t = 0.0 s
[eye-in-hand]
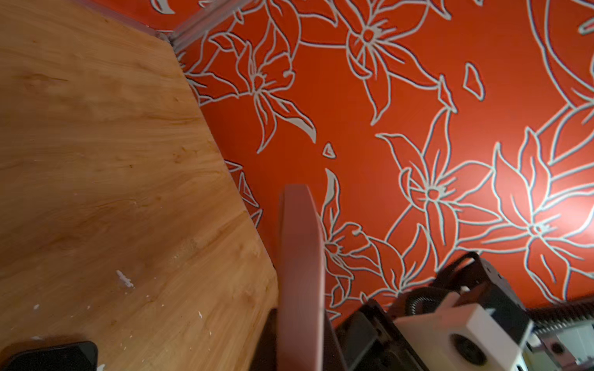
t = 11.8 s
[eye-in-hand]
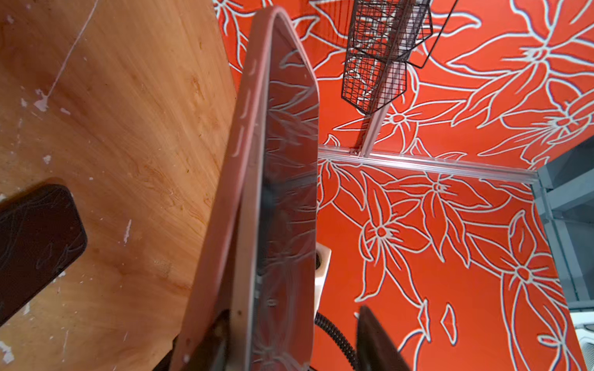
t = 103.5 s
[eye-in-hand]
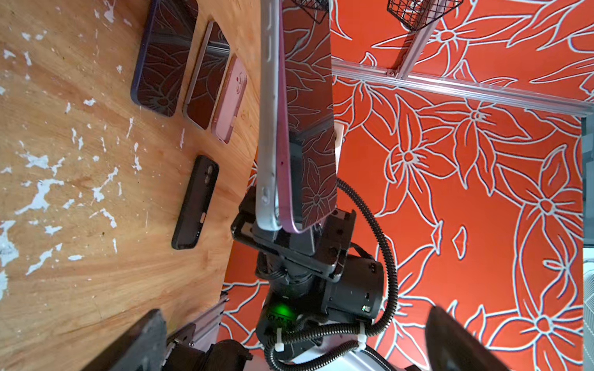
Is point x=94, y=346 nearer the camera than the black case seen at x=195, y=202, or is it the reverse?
Point x=94, y=346.
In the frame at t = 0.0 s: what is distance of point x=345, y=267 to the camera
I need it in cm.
~77.8 cm.
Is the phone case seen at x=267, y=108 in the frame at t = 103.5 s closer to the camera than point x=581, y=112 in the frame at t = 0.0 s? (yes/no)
Yes.
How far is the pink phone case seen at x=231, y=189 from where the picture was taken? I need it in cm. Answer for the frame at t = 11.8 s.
~8.6 cm.
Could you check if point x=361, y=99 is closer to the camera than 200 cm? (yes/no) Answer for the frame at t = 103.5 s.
Yes.
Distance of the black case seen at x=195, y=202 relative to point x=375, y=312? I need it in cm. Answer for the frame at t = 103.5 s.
~32.7 cm.
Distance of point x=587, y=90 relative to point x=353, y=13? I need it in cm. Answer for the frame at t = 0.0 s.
~53.7 cm.
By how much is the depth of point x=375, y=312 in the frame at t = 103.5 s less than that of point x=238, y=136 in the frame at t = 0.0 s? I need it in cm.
47.7 cm.
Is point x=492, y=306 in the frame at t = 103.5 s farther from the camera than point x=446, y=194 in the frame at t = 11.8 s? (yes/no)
No.
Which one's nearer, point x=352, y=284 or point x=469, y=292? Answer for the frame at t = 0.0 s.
Point x=469, y=292.
